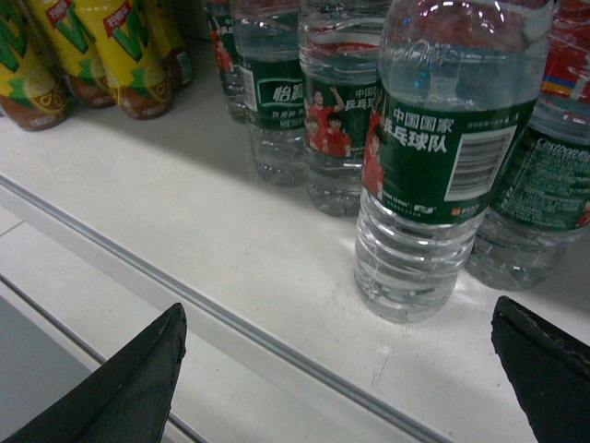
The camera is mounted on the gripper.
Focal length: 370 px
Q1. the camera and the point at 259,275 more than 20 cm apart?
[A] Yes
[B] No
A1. [A]

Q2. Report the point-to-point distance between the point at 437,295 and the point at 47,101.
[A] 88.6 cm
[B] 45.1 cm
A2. [B]

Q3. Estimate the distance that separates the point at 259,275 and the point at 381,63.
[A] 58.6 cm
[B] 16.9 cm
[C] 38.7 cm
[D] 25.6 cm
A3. [B]

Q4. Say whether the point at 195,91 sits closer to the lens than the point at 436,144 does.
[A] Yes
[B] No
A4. [B]

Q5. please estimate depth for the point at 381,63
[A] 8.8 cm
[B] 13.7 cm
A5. [B]

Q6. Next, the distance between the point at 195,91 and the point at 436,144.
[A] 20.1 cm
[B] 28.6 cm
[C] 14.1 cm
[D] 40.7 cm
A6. [D]

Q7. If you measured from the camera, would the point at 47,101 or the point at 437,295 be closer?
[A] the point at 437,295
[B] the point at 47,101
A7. [A]

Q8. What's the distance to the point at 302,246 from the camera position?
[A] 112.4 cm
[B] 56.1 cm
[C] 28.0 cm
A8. [C]

